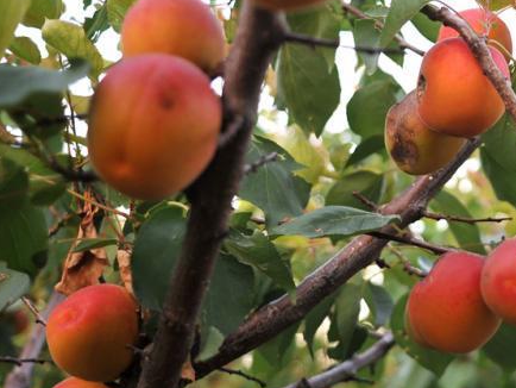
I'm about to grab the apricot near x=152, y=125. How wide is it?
About 4.4 cm, judging by the image.
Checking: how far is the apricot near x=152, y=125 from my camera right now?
Somewhere near 41.5 cm.
